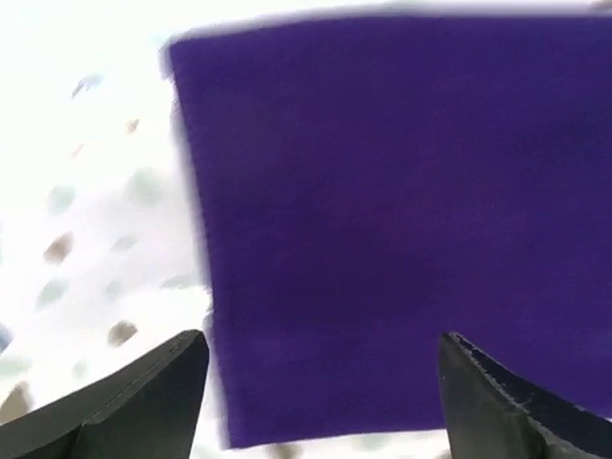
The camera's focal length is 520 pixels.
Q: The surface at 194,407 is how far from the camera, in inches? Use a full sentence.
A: Judging by eye, the surface at 194,407 is 5.4 inches from the camera.
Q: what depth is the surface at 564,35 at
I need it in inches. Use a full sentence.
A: The photo places the surface at 564,35 at a depth of 7.9 inches.
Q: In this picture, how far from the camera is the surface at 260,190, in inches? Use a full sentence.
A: In camera coordinates, the surface at 260,190 has a depth of 8.5 inches.
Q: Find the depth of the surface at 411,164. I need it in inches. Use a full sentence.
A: The photo places the surface at 411,164 at a depth of 8.3 inches.
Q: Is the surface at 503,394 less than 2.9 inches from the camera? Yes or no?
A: no
